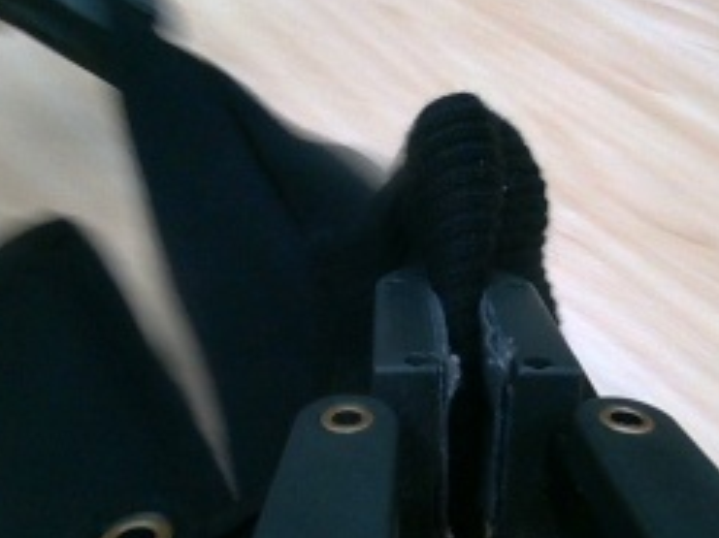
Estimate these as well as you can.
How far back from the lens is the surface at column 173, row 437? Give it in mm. Around 212 mm.
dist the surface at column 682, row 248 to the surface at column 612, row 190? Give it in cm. 3.9 cm
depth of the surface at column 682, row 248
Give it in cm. Depth: 25.1 cm.
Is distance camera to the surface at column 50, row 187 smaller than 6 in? No
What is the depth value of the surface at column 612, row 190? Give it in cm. Depth: 27.0 cm.
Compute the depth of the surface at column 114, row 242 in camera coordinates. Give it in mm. 266 mm or so.
